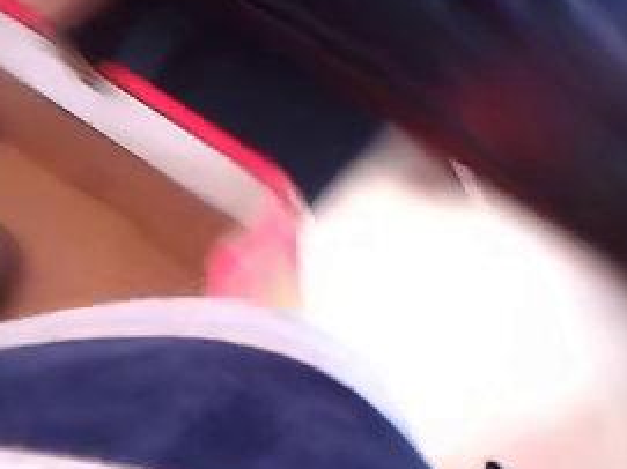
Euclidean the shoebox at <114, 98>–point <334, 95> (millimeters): 162
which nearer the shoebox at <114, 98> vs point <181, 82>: shoebox at <114, 98>
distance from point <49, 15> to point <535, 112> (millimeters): 334
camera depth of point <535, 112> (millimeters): 360
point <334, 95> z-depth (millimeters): 556
